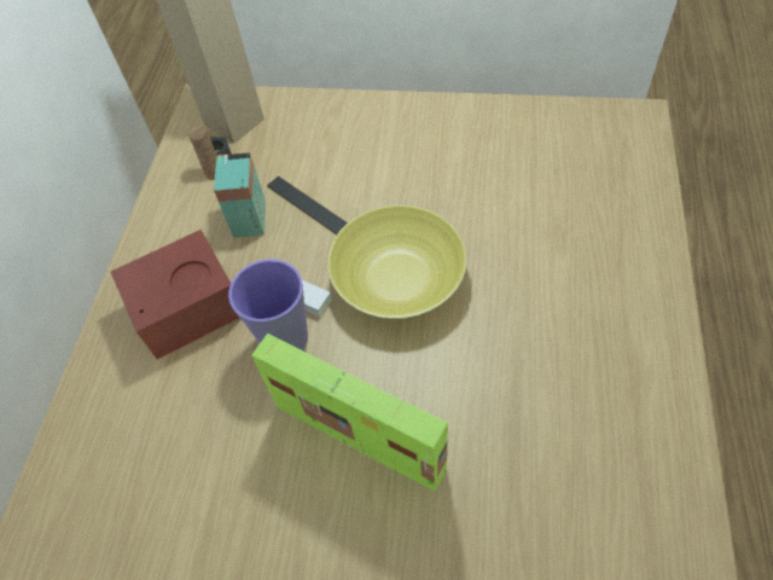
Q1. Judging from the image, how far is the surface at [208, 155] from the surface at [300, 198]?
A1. ~14 cm

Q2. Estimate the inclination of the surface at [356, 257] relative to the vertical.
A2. ~50°

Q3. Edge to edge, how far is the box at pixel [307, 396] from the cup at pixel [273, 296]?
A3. ~3 cm

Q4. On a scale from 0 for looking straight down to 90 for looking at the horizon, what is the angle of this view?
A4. ~34°

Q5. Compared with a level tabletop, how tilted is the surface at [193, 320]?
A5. ~90°

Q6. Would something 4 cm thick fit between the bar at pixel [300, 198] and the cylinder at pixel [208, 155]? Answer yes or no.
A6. yes

